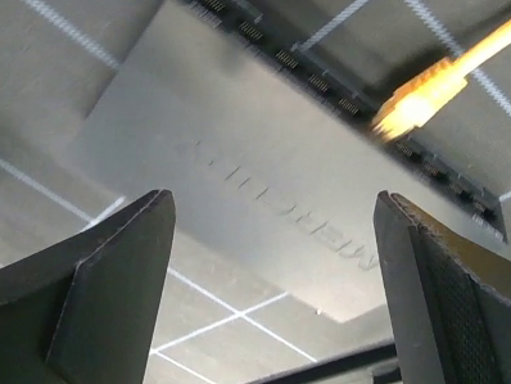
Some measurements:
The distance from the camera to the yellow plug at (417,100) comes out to 17.3 centimeters.
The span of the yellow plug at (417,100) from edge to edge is 1.4 centimeters.
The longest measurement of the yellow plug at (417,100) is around 3.5 centimeters.
